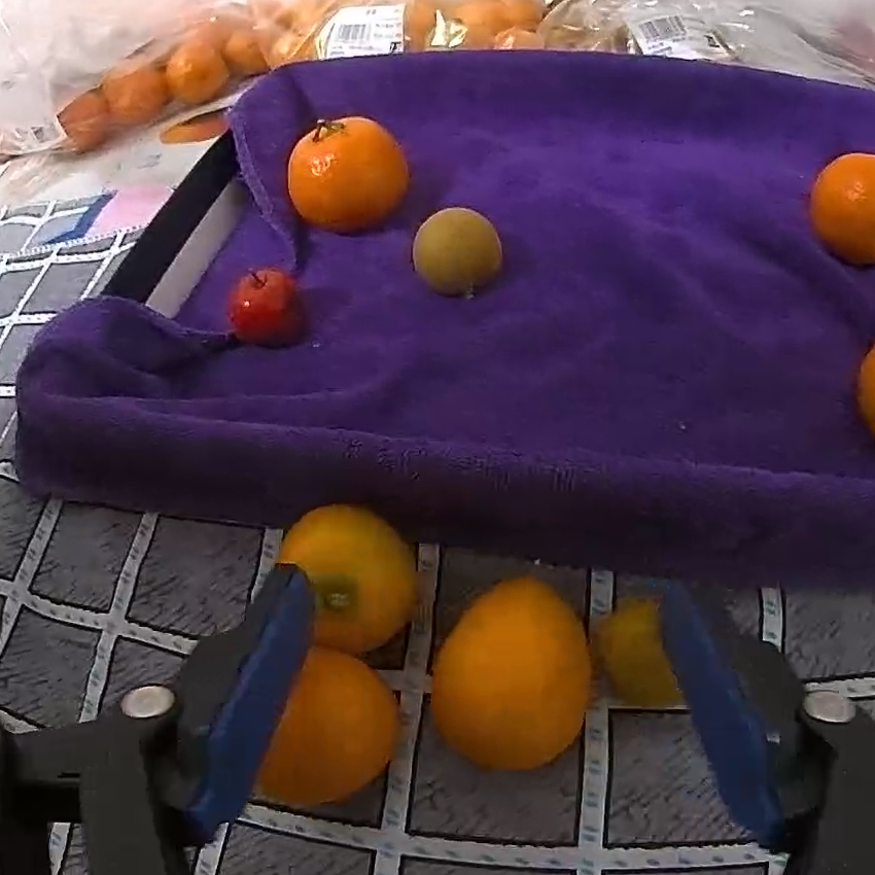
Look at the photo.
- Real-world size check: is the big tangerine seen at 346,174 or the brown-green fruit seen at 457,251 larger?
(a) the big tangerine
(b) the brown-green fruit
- a
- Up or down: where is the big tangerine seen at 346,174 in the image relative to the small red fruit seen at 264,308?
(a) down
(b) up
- b
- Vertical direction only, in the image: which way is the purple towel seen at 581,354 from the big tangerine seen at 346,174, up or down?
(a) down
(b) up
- a
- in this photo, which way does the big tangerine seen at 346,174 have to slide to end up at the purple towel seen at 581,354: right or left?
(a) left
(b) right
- b
